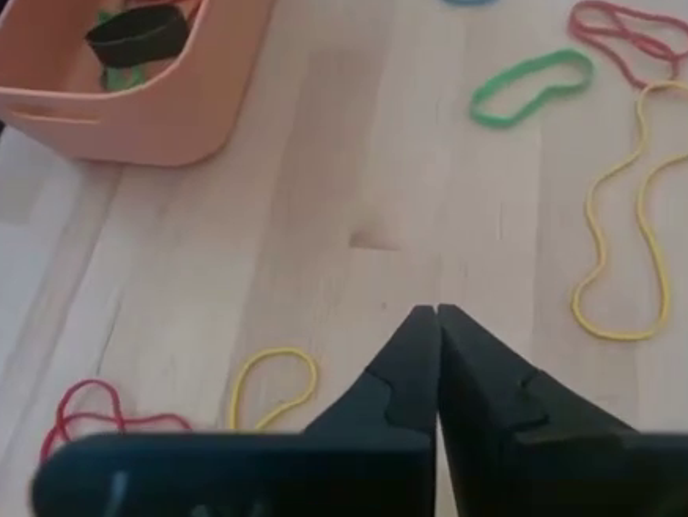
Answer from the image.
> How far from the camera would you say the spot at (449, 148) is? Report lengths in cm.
27.7
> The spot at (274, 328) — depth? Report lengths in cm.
25.3
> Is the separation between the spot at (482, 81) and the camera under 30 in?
yes
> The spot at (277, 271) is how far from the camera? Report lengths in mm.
265
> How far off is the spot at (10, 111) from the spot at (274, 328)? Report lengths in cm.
16.1
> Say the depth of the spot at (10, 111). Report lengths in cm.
25.1
